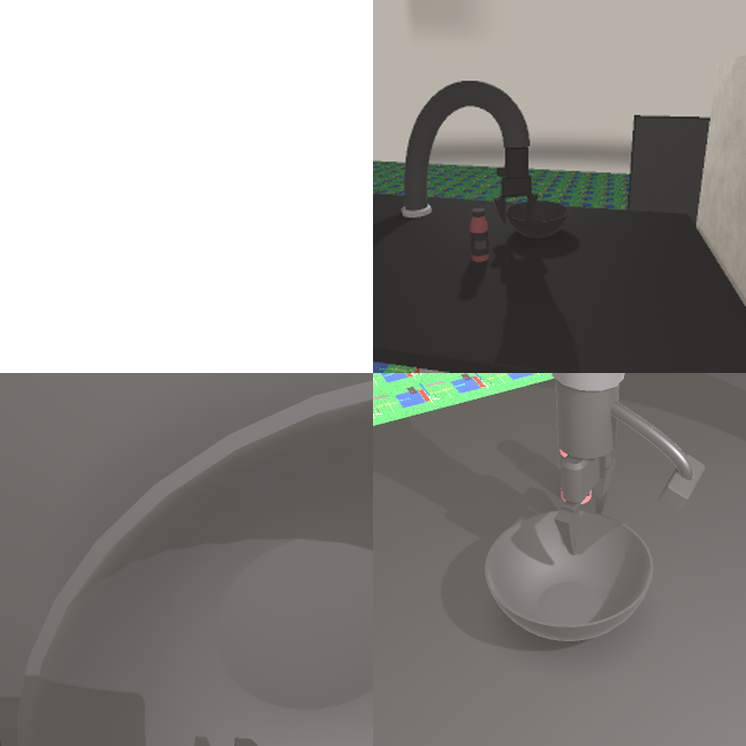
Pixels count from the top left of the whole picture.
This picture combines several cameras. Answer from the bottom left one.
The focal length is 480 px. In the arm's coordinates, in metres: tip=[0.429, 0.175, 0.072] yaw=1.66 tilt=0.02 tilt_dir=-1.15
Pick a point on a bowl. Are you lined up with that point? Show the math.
Bowl: at (288, 586)
Spot straight below the gripper: (124, 690)
Error right in the picture ≈ 0.057 m
Error up in the picture ≈ 0.028 m
Picture right, in the arm's axes = (cos(yaw), sin(yaw)) = (cos(1.66), sin(1.66)) = (-0.089, 0.996)
Picture up, in the arm's axes = (-sin(yaw), cos(yaw)) = (-0.996, -0.089)
Move = error right × picture right + error up × picture up = 0.057 × (-0.089, 0.996) + 0.028 × (-0.996, -0.089) = (-0.033, 0.054) m
New position = tip + move = (0.429, 0.175) + (-0.033, 0.054) = (0.396, 0.229) m
Distance to move = √((-0.033)² + 0.054²) = 0.063 m
Lined up (within 0.02 m)? 0.063 ≥ 0.02, so no
